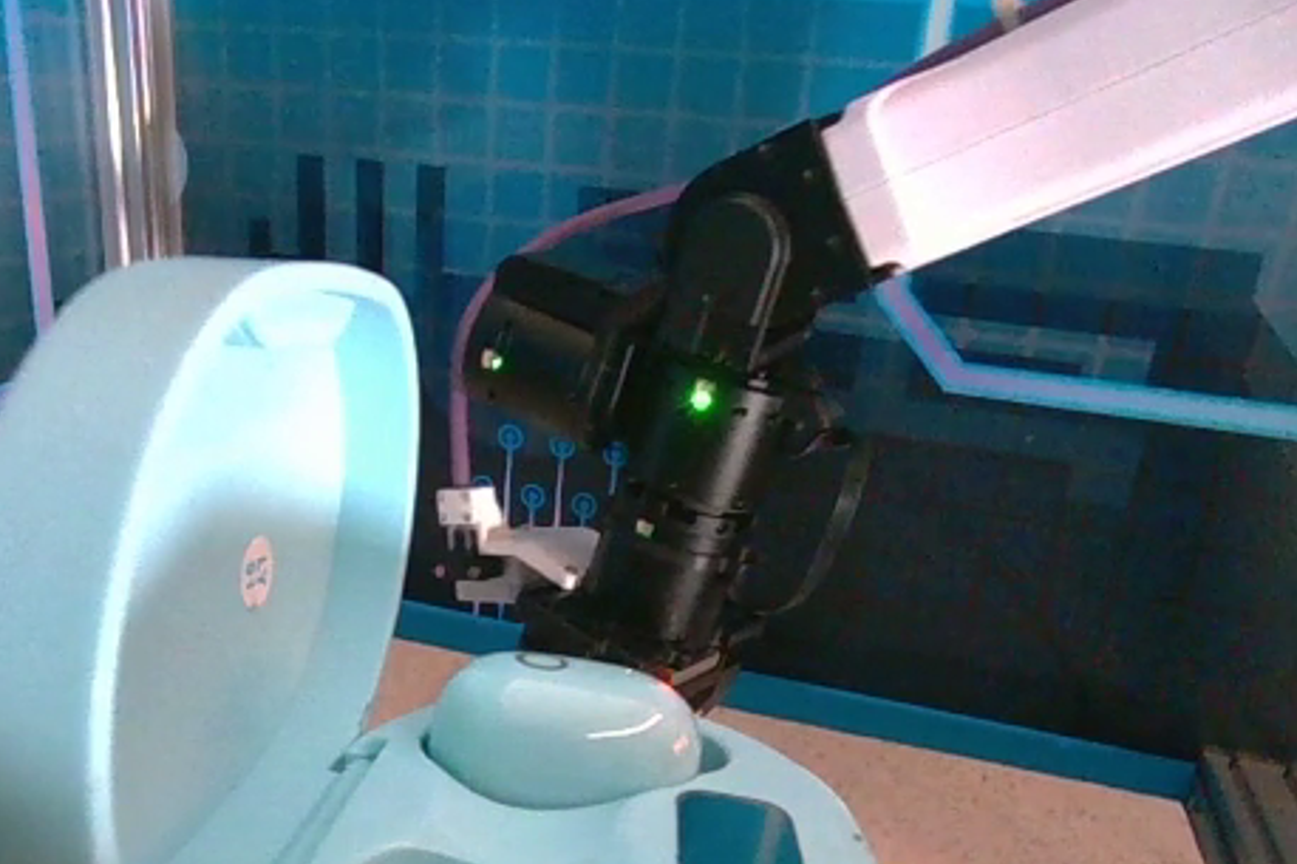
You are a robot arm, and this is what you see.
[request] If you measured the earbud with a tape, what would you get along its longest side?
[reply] ~2.2 centimeters
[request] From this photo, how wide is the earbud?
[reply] ~1.2 centimeters
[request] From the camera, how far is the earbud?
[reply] ~8.6 centimeters
